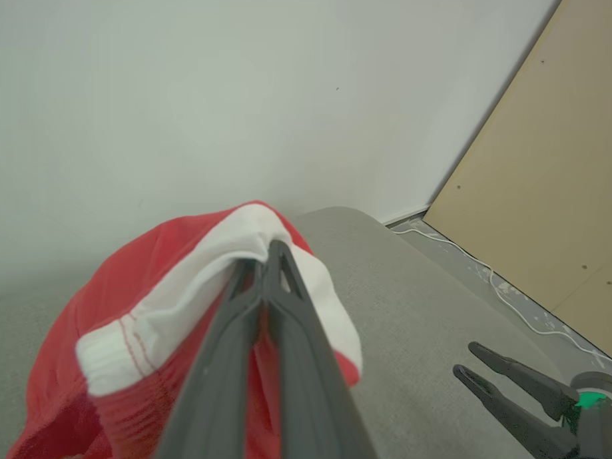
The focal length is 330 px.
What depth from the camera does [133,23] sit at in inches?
12.88

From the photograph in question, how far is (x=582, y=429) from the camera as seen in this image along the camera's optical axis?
0.813 feet

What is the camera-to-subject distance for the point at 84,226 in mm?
435

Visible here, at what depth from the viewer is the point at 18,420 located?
21.6 cm

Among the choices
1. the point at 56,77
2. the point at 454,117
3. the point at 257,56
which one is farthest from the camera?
the point at 454,117

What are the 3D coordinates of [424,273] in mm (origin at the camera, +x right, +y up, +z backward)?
(200, -75, -594)

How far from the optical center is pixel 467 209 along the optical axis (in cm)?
136.5

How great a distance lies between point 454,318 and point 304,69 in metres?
0.456

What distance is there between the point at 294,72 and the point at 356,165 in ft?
1.188

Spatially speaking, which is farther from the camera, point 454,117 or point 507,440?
point 454,117

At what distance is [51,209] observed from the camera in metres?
0.388

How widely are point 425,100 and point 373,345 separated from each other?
27.22 inches

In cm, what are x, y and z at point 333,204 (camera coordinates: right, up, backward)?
(7.0, 6.8, -88.9)

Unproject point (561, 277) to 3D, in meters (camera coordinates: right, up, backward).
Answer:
(0.852, -0.160, -1.198)

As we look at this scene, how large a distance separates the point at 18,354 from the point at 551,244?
1424 mm

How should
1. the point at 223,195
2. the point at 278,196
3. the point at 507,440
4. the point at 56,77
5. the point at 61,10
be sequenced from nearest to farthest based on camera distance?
the point at 61,10 → the point at 56,77 → the point at 507,440 → the point at 223,195 → the point at 278,196

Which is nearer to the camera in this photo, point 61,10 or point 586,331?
point 61,10

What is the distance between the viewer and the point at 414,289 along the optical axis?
538mm

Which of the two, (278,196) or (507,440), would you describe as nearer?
(507,440)

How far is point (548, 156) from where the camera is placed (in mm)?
1110

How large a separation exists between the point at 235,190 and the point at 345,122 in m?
0.281

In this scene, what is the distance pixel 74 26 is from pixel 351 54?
44.9cm

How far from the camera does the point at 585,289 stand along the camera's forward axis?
3.825ft
